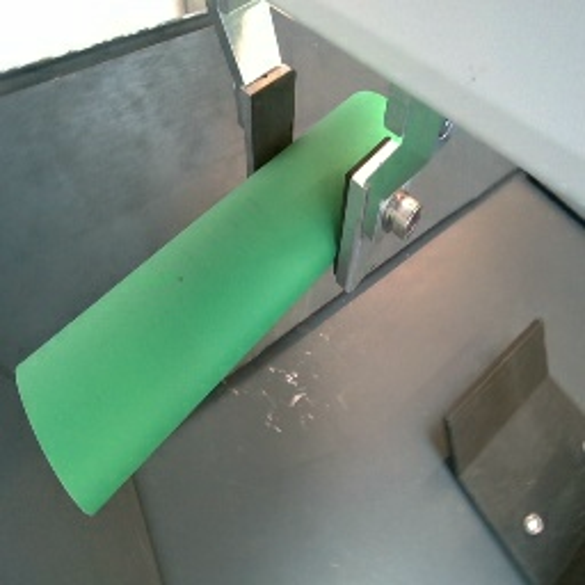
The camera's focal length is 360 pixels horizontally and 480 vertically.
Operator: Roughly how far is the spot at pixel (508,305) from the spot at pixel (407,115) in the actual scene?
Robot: 30.9 centimetres
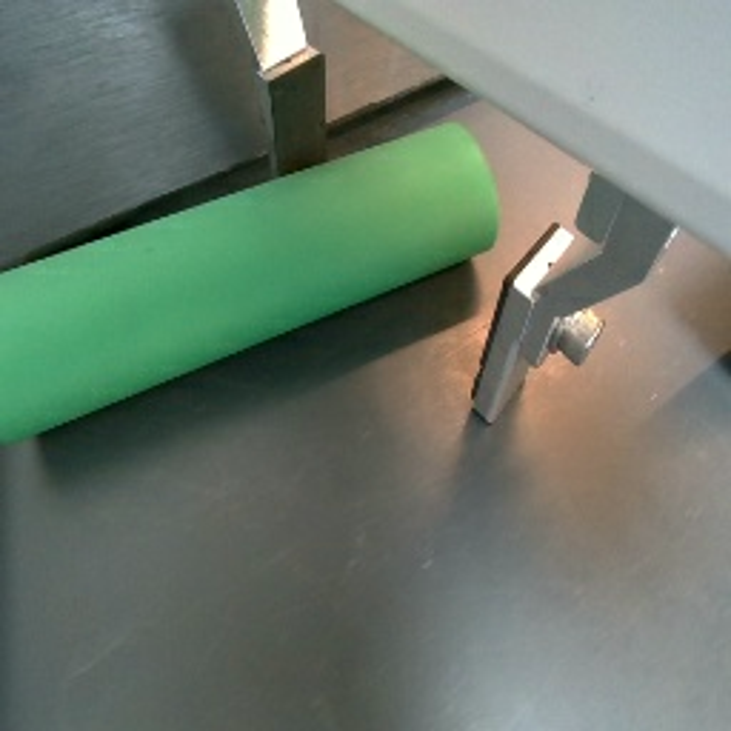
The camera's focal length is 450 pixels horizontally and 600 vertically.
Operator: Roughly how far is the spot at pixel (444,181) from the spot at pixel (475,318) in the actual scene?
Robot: 3.5 centimetres
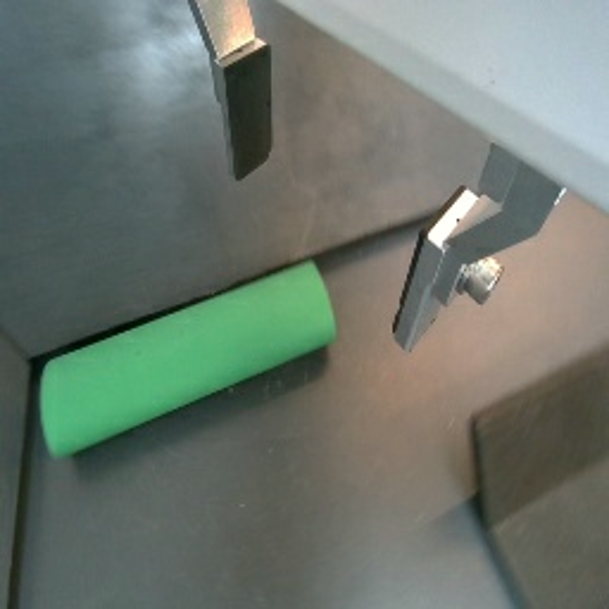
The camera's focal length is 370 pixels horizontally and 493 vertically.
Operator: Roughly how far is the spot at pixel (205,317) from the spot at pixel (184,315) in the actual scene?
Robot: 1.3 centimetres
